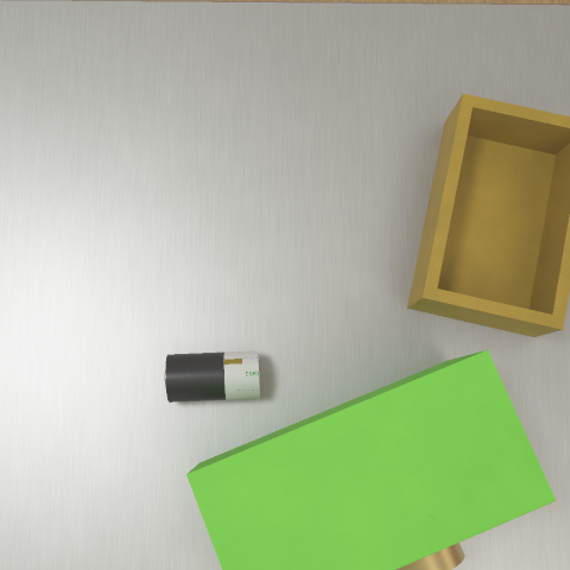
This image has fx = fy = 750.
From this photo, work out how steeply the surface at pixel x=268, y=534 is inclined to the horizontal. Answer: 0°
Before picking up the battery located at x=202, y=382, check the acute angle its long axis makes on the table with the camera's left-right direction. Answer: 3°
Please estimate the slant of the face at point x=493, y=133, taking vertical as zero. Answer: 0°
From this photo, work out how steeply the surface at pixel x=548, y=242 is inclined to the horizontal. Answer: 90°
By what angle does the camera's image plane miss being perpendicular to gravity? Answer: 10°
